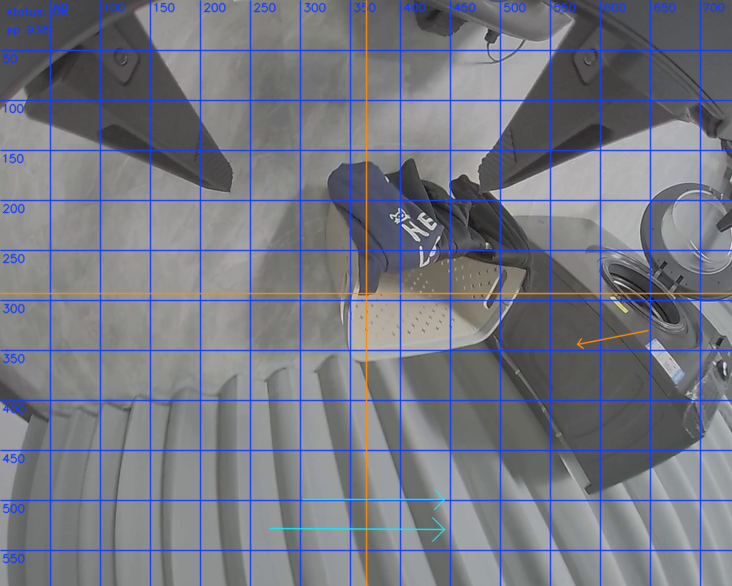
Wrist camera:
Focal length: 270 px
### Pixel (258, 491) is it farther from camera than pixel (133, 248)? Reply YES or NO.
YES.

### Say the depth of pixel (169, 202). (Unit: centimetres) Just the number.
53.9

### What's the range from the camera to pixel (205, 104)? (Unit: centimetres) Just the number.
44.5

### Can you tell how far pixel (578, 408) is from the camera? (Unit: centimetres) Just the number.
57.8

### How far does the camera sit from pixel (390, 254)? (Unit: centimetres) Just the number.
38.1

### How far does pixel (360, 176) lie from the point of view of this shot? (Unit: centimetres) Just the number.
49.5

